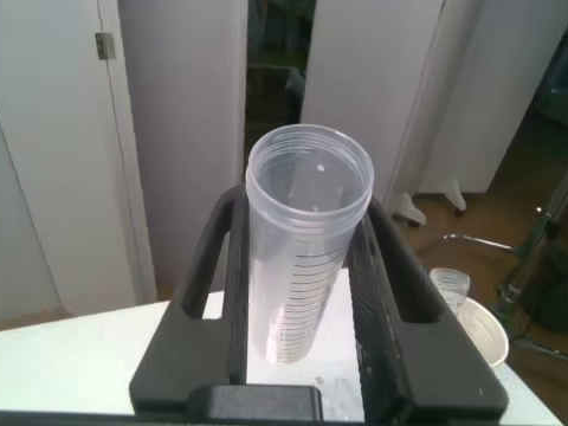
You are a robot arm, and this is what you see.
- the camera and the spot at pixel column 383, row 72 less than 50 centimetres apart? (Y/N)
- N
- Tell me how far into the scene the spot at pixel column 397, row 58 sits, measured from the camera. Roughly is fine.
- 127 centimetres from the camera.
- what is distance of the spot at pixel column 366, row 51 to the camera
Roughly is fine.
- It's about 125 centimetres away.
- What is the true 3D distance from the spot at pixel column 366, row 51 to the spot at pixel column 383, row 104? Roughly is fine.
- roughly 20 centimetres
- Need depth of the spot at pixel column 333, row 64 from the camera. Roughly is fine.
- Its depth is about 126 centimetres.
